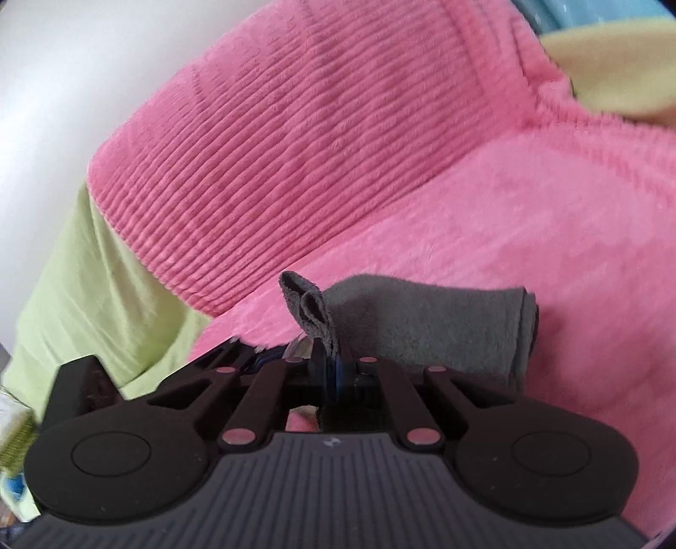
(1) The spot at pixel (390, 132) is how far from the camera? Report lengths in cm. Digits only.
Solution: 42.9
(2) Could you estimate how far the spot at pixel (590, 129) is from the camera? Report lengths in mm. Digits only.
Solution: 279
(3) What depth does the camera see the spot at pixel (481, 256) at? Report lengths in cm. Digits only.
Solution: 27.0
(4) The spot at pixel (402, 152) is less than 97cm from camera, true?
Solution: Yep.
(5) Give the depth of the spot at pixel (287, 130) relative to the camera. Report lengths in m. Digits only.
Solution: 0.426
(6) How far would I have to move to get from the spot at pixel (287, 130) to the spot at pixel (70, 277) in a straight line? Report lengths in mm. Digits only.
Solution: 638
